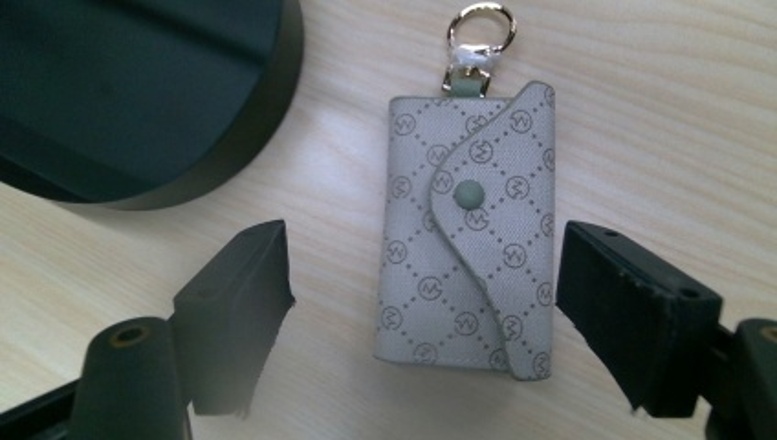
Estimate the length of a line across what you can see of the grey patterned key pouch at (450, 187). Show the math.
Real size ≈ 5.9 cm
Opposite edges: (389, 183), (552, 194)
Apparent size = √((552 − 389)² + (194 − 183)²) = 163 px
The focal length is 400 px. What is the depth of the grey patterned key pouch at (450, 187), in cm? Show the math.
Depth = focal length × real size / apparent size = 400 × 5.9 / 163 = 14.5 cm
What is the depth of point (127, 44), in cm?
18.5
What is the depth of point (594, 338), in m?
0.088
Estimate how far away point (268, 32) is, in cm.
17.8
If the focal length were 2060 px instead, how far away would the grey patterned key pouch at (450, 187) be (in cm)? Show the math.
Depth = focal length × real size / apparent size = 2060 × 5.9 / 163 = 74.6 cm
